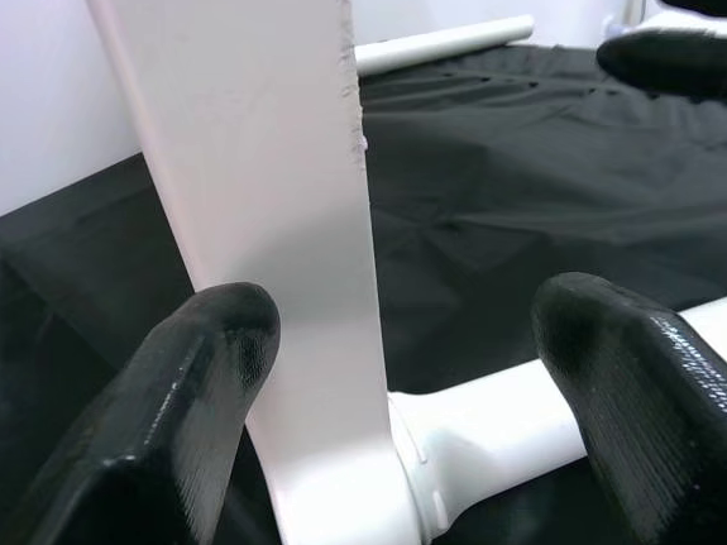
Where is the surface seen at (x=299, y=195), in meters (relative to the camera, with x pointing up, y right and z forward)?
(0.015, -0.012, 0.099)

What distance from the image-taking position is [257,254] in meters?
0.102

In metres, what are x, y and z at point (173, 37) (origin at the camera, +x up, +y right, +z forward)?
(0.038, -0.031, 0.083)

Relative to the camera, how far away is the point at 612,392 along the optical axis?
0.077 m

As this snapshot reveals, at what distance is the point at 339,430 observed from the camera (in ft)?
0.428

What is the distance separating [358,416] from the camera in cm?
13.1

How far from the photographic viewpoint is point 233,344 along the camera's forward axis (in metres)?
0.078

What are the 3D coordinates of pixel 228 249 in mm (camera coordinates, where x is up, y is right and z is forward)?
(4, -27, 101)

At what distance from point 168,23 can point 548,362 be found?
9.1cm

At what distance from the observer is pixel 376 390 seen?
0.425ft

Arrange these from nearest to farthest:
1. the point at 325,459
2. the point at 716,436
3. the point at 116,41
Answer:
the point at 716,436 → the point at 116,41 → the point at 325,459

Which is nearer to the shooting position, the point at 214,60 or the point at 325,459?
the point at 214,60

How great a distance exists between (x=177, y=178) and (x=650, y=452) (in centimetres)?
8.7

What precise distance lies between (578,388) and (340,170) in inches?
2.31

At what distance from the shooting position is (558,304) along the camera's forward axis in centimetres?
9.3

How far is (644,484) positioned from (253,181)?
0.078m

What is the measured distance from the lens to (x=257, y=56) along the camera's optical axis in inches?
3.44

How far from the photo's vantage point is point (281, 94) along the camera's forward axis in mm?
91

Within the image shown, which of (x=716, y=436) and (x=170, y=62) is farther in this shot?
(x=170, y=62)

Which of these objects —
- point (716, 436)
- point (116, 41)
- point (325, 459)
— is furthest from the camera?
point (325, 459)

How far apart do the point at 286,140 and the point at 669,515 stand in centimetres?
8.1

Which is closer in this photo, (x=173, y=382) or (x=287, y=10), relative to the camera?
(x=173, y=382)

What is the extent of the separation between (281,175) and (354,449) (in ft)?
0.251
